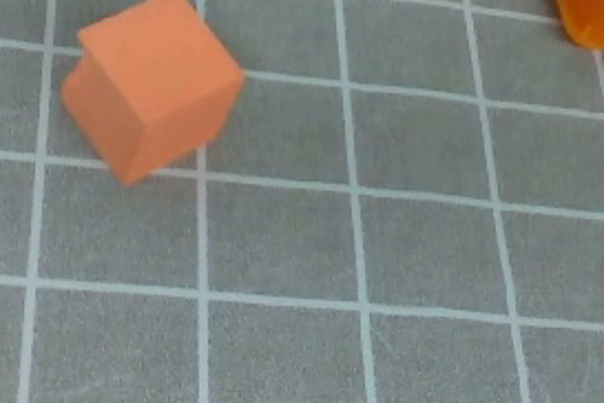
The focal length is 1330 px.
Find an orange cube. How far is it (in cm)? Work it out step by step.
Pixel: (151, 89)
Edge pixels: (84, 129), (214, 37)
Size in pixels = sqrt((214 - 84)**2 + (129 - 37)**2) = 159 px
True size ~ 4.9 cm
Distance = focal length * true size / size in pixels = 1330 * 4.9 / 159 = 41.0 cm
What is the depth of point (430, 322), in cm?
40.4
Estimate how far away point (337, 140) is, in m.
0.431
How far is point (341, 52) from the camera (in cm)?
45.3
